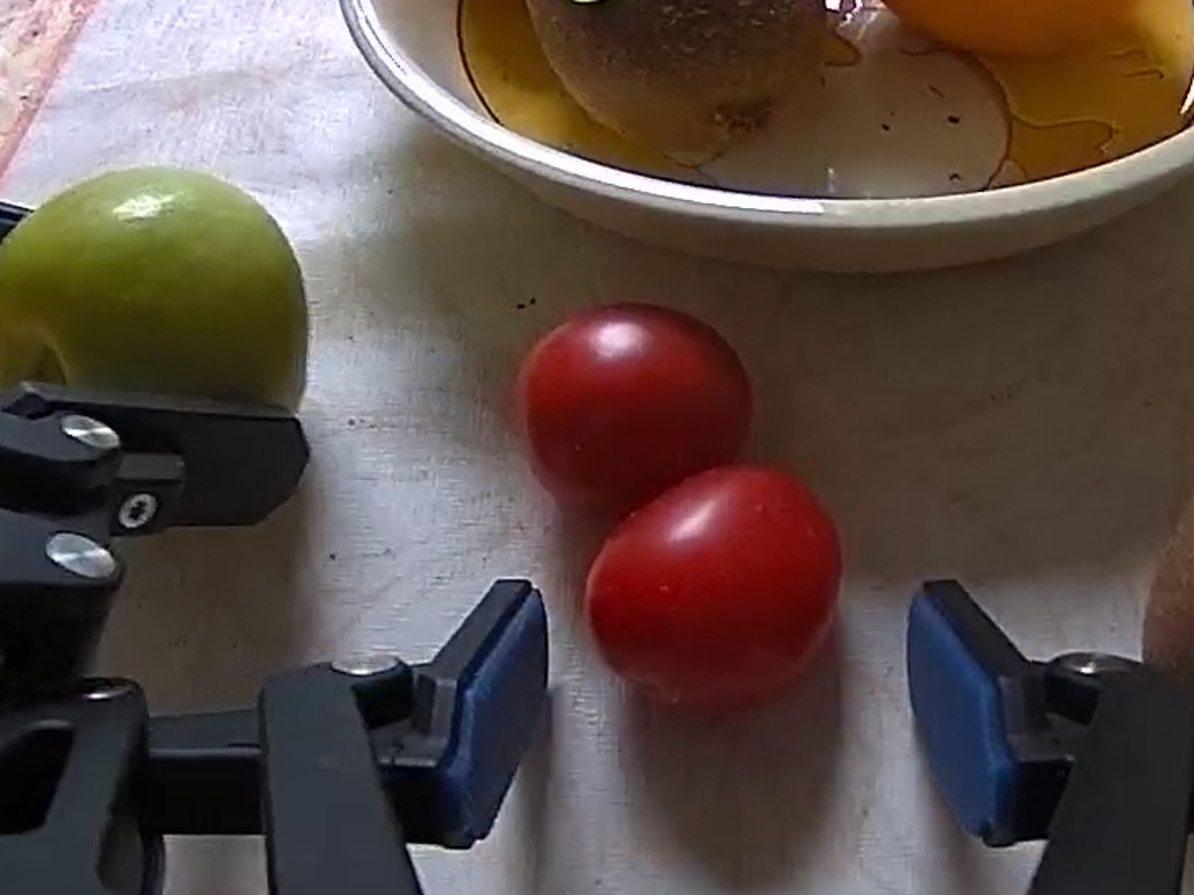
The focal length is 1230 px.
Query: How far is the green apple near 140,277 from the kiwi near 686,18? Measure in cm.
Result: approximately 9.5 centimetres
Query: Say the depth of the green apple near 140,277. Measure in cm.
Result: approximately 16.1 centimetres
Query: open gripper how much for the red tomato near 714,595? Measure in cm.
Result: approximately 3.1 centimetres
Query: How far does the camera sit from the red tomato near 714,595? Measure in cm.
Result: approximately 13.1 centimetres
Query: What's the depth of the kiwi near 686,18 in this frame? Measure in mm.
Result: approximately 195 millimetres
